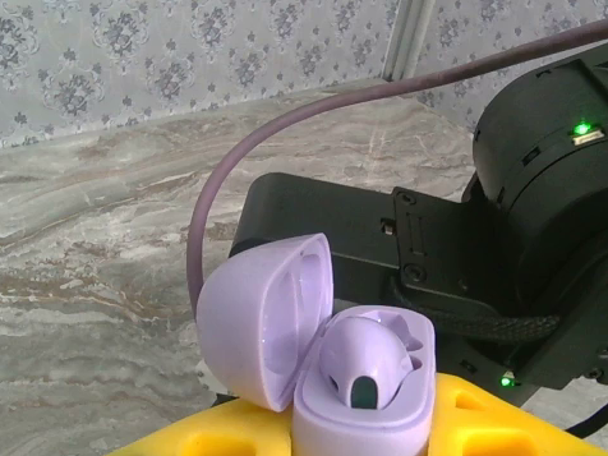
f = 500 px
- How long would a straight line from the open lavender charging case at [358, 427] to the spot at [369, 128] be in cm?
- 67.5 cm
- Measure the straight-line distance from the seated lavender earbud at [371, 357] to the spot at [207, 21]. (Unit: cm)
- Straight line: 64.3 cm.
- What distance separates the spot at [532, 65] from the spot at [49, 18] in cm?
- Approximately 62.8 cm.
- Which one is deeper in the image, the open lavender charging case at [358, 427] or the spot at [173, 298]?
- The spot at [173, 298].
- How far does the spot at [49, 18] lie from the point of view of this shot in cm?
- The spot at [49, 18] sits about 52.6 cm away.
